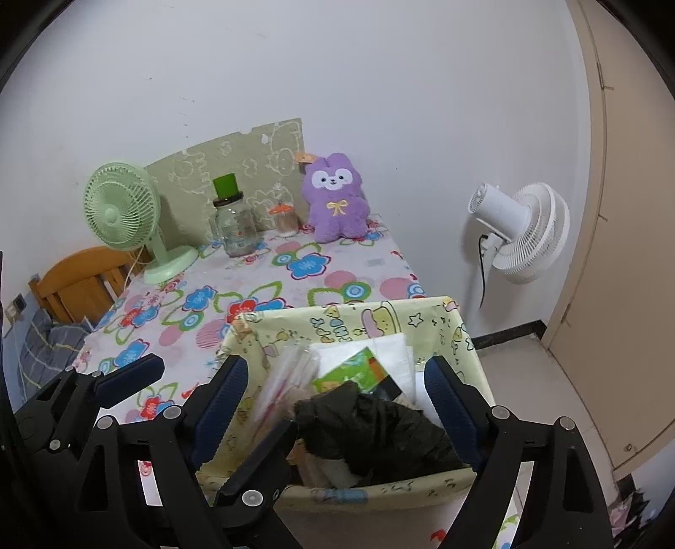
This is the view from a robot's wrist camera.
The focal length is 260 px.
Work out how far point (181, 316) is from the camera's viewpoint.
41.0 centimetres.
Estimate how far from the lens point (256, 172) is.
Depth: 59.8 centimetres.
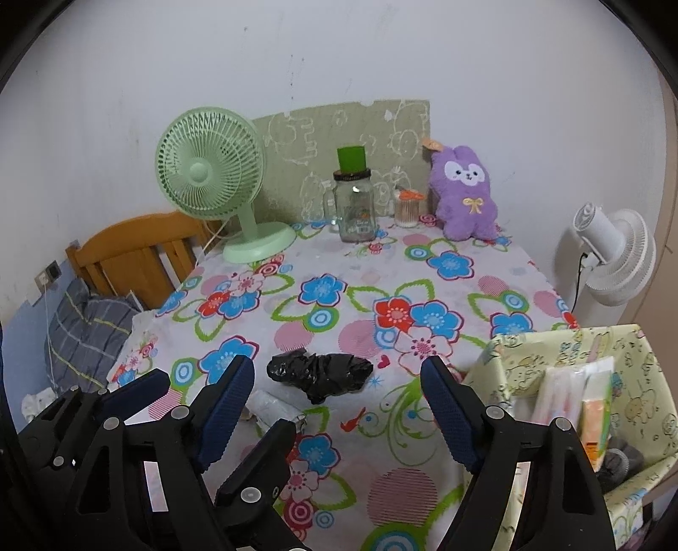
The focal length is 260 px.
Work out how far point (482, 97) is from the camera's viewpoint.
40.4 centimetres.
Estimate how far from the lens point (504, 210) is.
Depth: 55.9 centimetres.
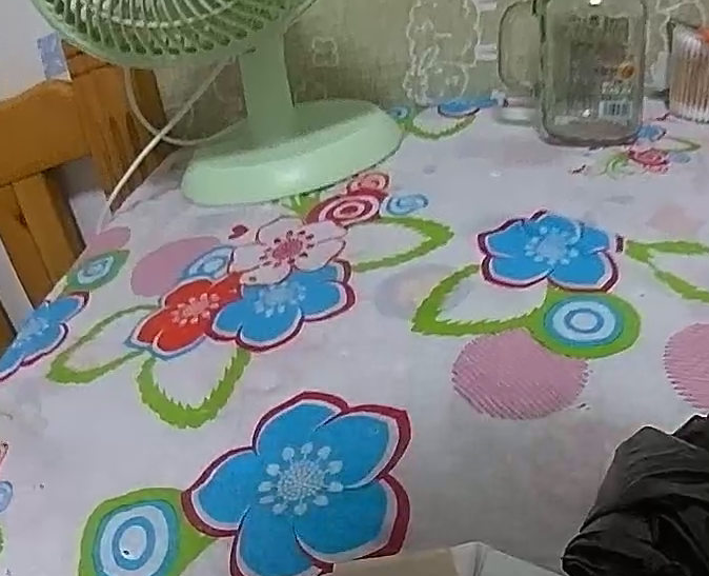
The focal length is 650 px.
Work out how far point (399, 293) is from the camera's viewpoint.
31.3 centimetres.
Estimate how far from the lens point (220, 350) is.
Depth: 30.4 centimetres.
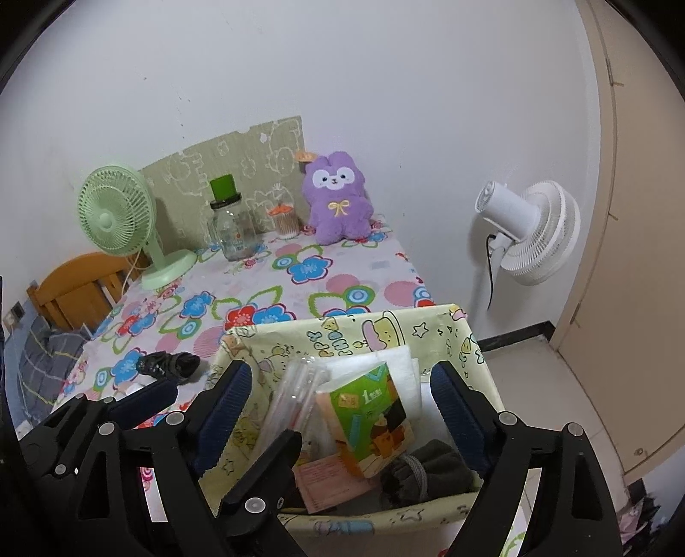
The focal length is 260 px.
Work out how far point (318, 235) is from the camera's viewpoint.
53.8 centimetres.
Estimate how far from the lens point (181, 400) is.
Depth: 26.7 centimetres.
